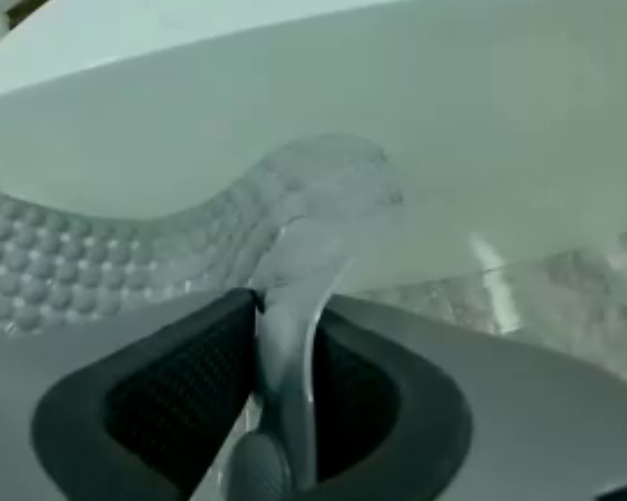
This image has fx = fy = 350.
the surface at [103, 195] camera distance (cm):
41
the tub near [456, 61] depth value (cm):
27
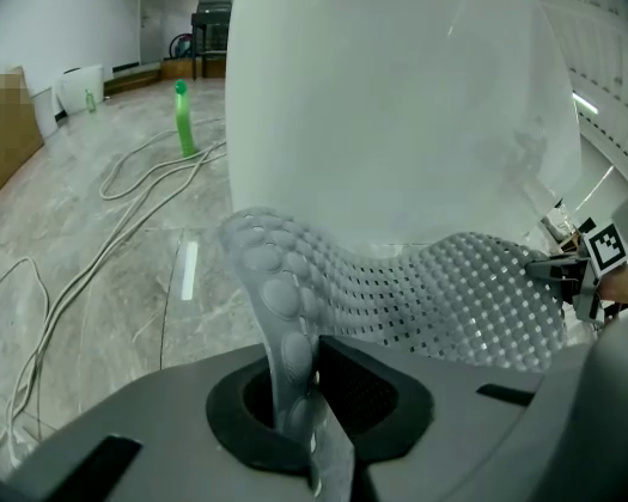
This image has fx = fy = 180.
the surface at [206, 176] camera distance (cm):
43
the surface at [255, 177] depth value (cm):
24
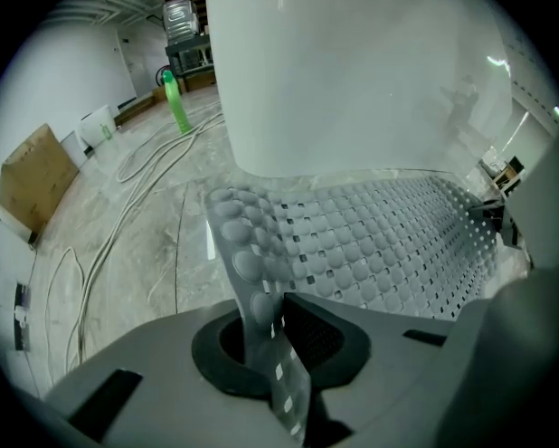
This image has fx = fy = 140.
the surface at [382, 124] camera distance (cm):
18
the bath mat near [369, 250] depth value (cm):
17
